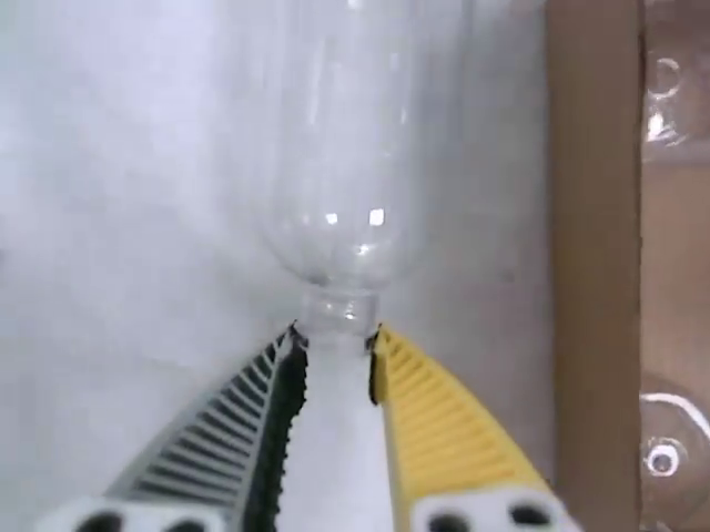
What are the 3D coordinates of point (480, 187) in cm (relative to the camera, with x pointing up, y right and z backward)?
(2.3, 3.6, -14.4)

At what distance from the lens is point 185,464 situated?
3.37 inches

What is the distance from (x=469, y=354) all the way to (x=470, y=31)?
91mm

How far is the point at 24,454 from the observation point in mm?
149

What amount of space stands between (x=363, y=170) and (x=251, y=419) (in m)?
0.077

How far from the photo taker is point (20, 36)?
14.0cm

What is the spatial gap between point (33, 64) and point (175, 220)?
0.059 meters

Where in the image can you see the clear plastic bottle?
(334,166)

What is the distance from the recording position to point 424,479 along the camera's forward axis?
0.087 meters

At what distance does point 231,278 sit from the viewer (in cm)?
14.3

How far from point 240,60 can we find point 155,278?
0.216ft

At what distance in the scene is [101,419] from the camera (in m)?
0.148

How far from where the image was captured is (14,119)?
0.142 m

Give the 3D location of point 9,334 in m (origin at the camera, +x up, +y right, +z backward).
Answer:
(-0.020, -0.102, -0.147)

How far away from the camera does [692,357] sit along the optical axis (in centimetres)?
14.2
